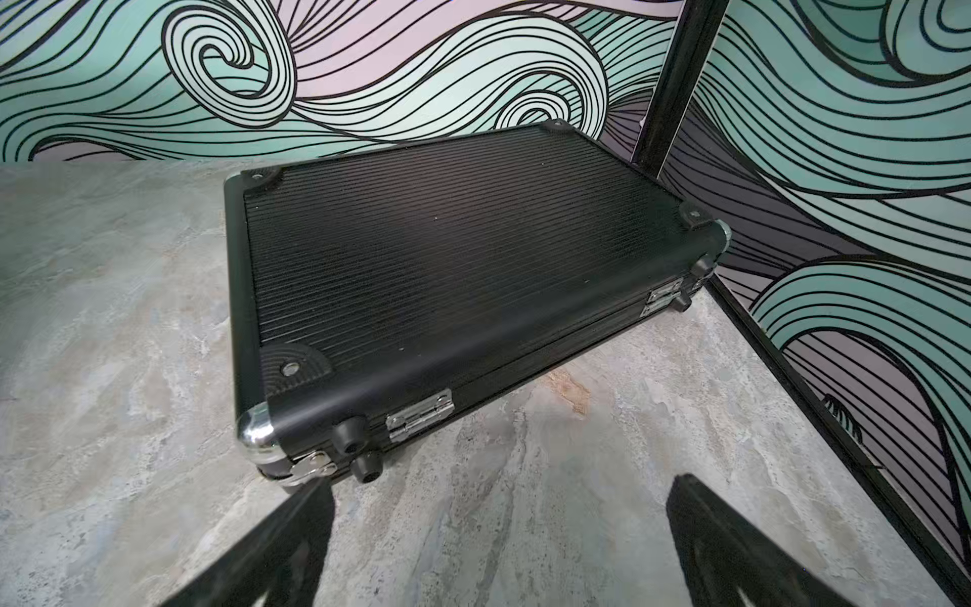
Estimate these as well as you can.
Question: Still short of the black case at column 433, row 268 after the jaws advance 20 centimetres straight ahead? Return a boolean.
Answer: False

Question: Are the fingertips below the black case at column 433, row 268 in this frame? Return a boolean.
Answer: True.

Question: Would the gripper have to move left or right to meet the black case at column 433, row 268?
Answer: Left.

